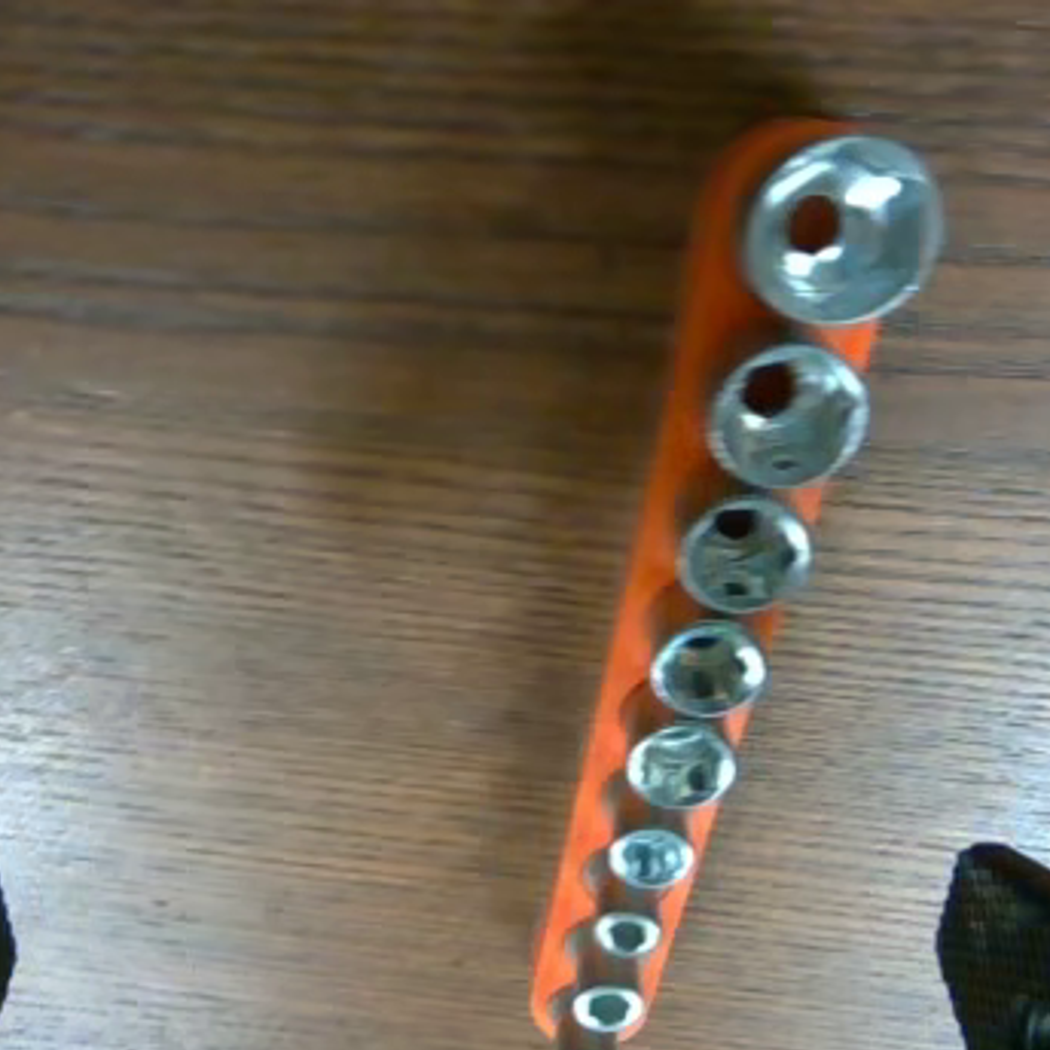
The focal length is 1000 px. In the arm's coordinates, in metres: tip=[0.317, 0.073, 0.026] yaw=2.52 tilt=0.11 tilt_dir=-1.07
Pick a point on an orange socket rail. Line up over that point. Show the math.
Orange socket rail: at (727, 318)
Where the gripper would land: (504, 698)
Offset right in the picture ≈ 0.022 m
Offset up in the picture ≈ 0.052 m
Picture right, in the arm's axes = (cos(yaw), sin(yaw)) = (cos(2.52), sin(2.52)) = (-0.813, 0.582)
Picture up, in the arm's axes = (-sin(yaw), cos(yaw)) = (-0.582, -0.813)
Move = offset right × picture right + offset up × picture up = 0.022 × (-0.813, 0.582) + 0.052 × (-0.582, -0.813) = (-0.048, -0.029) m
Target = tip + move = (0.317, 0.073) + (-0.048, -0.029) = (0.269, 0.044) m
Length of the move = √((-0.048)² + (-0.029)²) = 0.056 m
Lined up before moving (within 0.02 m)? 0.056 ≥ 0.02, so no
